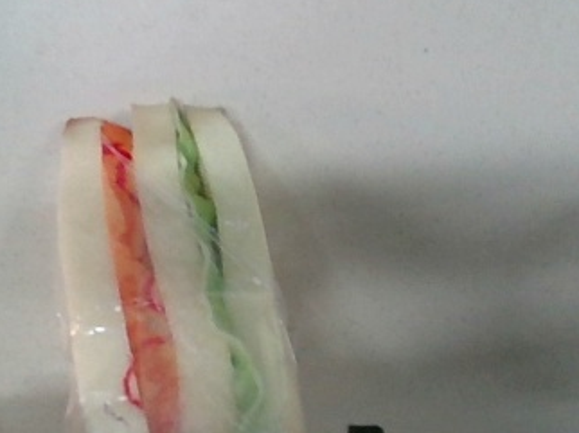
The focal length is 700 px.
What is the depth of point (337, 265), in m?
0.204
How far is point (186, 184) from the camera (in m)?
0.180
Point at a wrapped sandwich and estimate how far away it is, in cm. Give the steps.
Location: (186, 358)
Opposite edges: (71, 360), (292, 352)
Apparent size = sqrt((292 - 71)^2 + (360 - 352)^2) = 221 px
Real size ≈ 4.8 cm
Distance = focal length * real size / apparent size = 700 * 4.8 / 221 = 15.2 cm
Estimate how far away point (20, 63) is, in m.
0.202
